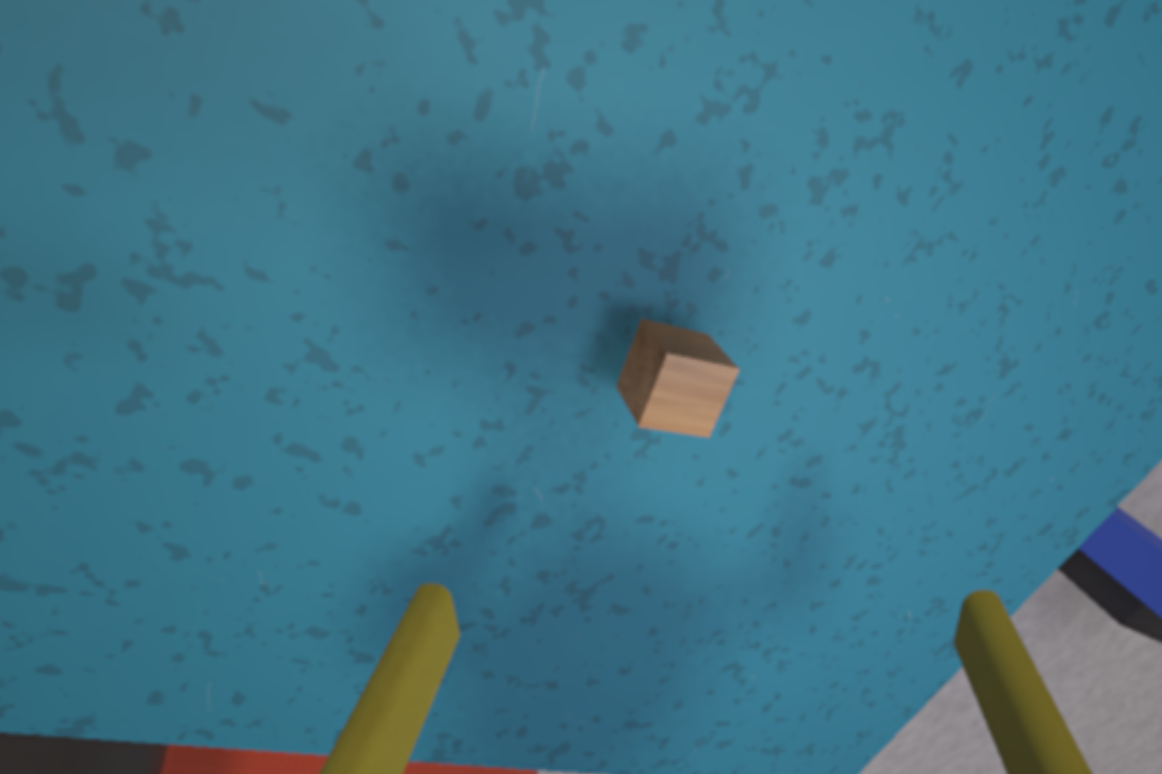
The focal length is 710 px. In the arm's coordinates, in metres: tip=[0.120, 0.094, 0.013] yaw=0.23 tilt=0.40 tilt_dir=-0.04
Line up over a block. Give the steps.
Block: at (675, 380)
Going straight down, the gripper lands at: (570, 355)
Offset right in the picture ≈ 0.025 m
Offset up in the picture ≈ -0.002 m
Picture right, in the arm's axes = (cos(yaw), sin(yaw)) = (cos(0.23), sin(0.23)) = (0.974, 0.228)
Picture up, in the arm's axes = (-sin(yaw), cos(yaw)) = (-0.228, 0.974)
Move = offset right · picture right + offset up · picture up = 0.025 · (0.974, 0.228) + (-0.002) · (-0.228, 0.974) = (0.025, 0.004) m
Goal = tip + move = (0.120, 0.094) + (0.025, 0.004) = (0.145, 0.098) m
Length of the move = √(0.025² + 0.004²) = 0.025 m
Already lined up (within 0.02 m)? 0.025 ≥ 0.02, so no
